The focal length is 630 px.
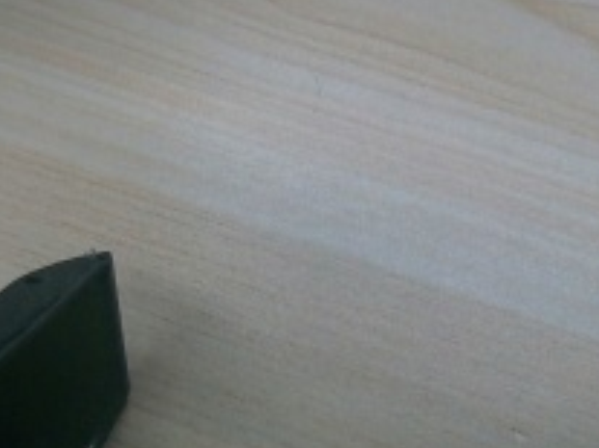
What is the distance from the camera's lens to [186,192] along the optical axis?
0.382ft

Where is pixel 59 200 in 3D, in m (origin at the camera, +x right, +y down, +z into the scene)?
(-0.043, -0.004, 0.118)

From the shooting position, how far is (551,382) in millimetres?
93

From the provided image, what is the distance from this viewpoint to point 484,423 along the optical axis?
9.2 cm

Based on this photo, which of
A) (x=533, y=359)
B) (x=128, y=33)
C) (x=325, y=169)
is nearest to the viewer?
(x=533, y=359)

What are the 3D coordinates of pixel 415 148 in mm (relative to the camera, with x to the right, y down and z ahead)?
(22, -14, 116)

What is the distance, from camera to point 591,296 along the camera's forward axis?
99 mm

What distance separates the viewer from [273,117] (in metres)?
0.123

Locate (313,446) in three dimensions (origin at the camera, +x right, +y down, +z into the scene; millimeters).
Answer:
(2, 33, 93)

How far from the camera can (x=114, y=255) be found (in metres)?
0.112

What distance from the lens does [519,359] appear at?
0.314ft

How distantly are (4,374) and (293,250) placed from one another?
54 millimetres

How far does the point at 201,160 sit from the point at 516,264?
0.060 meters

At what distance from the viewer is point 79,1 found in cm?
14.3

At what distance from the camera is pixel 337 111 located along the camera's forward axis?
0.401ft

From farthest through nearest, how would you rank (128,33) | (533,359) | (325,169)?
(128,33) > (325,169) > (533,359)

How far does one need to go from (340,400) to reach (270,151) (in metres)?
0.048

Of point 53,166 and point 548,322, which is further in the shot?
point 53,166

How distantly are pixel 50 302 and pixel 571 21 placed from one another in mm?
113

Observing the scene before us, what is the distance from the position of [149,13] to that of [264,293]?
0.071m

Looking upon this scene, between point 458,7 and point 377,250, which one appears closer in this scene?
point 377,250

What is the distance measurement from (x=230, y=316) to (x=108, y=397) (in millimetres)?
25

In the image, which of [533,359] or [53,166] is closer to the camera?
[533,359]
